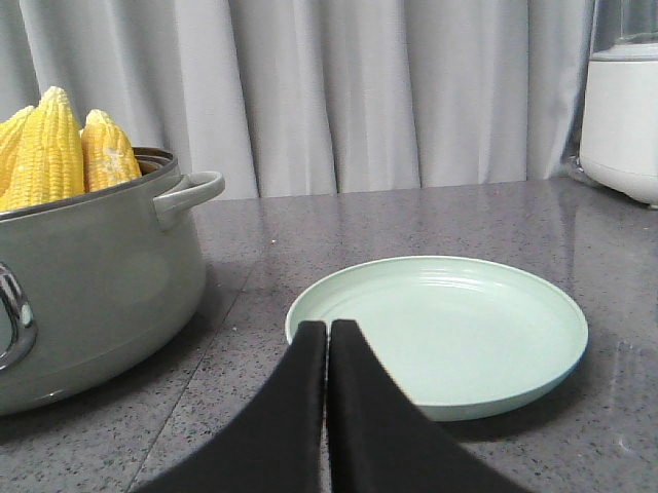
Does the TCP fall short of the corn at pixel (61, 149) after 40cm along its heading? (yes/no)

No

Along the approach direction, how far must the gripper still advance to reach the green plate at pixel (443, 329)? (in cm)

21.9cm

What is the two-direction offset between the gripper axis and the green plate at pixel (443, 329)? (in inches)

Right: 3.4in; down: 5.1in

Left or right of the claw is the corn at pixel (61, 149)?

Left

